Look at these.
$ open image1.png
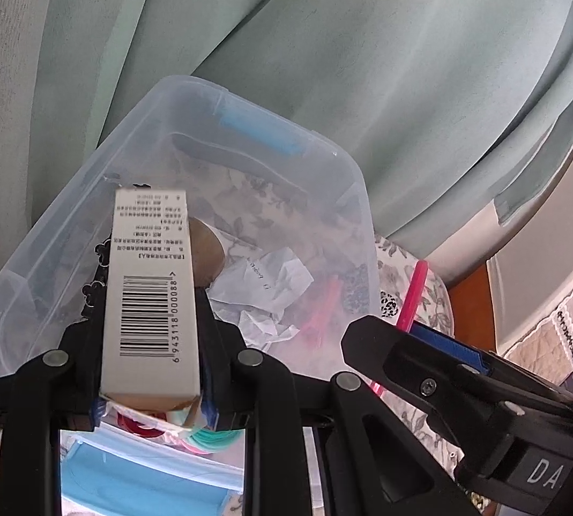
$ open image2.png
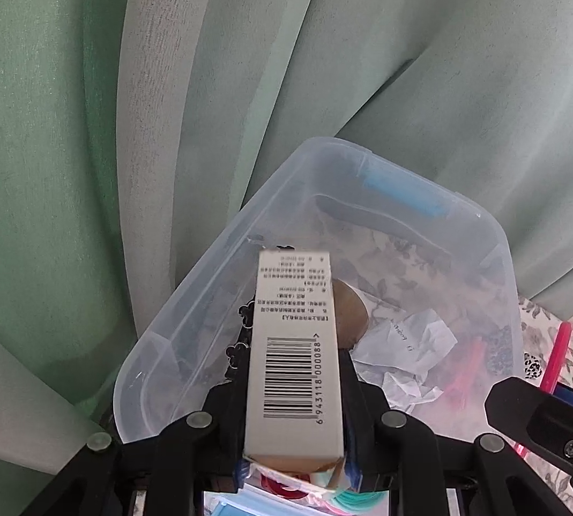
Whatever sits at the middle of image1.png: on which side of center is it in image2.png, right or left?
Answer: right
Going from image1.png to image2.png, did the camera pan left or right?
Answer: left
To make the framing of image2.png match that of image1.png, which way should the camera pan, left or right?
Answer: right
